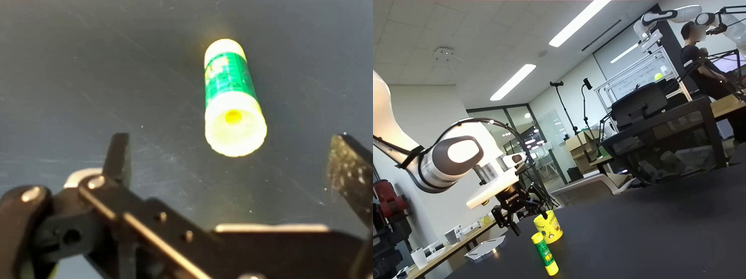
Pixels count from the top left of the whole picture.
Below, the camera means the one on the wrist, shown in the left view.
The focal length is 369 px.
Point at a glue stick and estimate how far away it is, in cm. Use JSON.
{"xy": [229, 75], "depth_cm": 21.5}
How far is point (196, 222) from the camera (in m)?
0.372
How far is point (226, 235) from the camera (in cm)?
9.5
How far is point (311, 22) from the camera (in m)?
0.271
